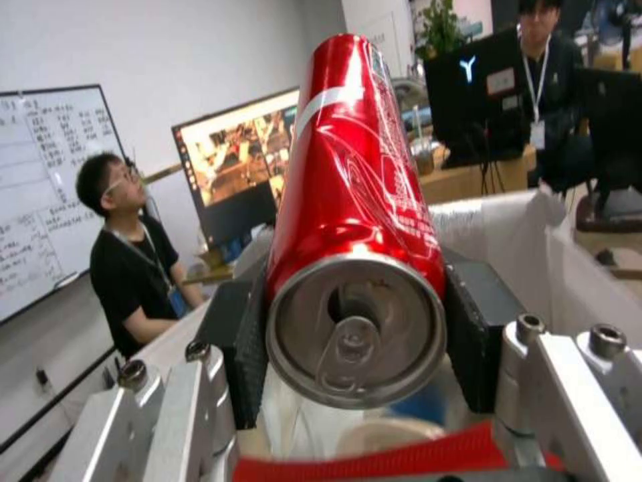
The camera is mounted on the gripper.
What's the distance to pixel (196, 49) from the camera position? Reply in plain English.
The range from the camera to pixel (196, 49) is 3.18 m.

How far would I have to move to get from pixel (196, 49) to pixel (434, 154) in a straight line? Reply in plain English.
The segment joining pixel (196, 49) and pixel (434, 154) has a length of 2.58 m.

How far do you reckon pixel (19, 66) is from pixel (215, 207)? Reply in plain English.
From pixel (19, 66) to pixel (215, 207) it is 1.72 m.

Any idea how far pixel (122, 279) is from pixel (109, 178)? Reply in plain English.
The vector from pixel (122, 279) to pixel (109, 178) has a length of 0.33 m.

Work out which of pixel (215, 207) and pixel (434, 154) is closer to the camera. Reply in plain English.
Between pixel (434, 154) and pixel (215, 207), the nearer to the camera turns out to be pixel (215, 207).

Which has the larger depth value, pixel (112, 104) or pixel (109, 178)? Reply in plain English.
When pixel (112, 104) and pixel (109, 178) are compared by camera distance, the farther is pixel (112, 104).

